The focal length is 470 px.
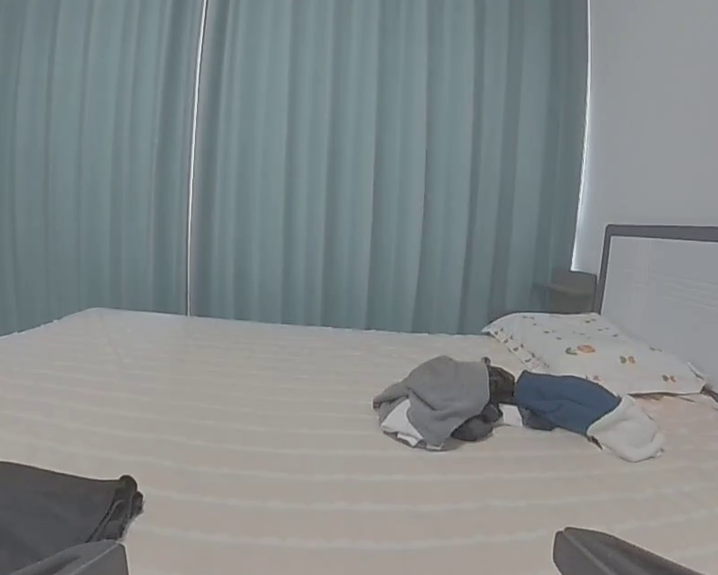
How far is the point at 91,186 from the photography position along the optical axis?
75.16 inches

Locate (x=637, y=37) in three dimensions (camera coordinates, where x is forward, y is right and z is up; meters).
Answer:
(1.516, 1.051, 0.938)

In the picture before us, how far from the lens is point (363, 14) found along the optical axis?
186.3cm

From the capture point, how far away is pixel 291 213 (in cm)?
196.2

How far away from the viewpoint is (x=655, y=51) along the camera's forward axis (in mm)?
1418

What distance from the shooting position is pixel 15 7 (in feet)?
5.863

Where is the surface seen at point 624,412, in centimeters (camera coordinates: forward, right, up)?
(76.9, 47.9, -21.8)

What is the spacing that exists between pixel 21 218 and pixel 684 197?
8.816 feet

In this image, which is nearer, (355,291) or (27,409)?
(27,409)

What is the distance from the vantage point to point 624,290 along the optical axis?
1.556m

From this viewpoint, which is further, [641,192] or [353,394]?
[641,192]

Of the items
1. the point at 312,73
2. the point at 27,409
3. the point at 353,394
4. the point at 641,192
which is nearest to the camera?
the point at 27,409

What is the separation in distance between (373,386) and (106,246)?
151.8cm

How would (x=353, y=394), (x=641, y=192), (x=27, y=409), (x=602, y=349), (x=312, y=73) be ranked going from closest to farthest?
(x=27, y=409)
(x=353, y=394)
(x=602, y=349)
(x=641, y=192)
(x=312, y=73)

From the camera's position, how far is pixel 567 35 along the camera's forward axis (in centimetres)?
189.3

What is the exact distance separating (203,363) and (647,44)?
182.5 centimetres

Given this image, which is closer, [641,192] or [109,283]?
[641,192]

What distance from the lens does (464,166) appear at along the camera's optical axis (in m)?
1.960

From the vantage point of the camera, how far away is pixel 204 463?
651mm

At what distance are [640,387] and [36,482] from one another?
4.117 feet

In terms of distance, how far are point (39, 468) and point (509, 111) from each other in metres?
2.050

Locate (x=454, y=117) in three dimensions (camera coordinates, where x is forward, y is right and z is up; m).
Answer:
(1.930, 0.409, 0.719)

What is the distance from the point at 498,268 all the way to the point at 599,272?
0.438 meters
